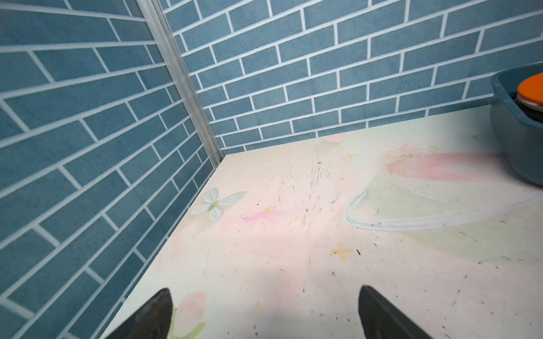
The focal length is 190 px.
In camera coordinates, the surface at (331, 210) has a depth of 289 millimetres.
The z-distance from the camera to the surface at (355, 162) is 363 millimetres.
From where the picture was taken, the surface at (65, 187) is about 270 millimetres away.
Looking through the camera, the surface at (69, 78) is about 289 millimetres away.
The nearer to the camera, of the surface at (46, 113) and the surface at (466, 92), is the surface at (46, 113).
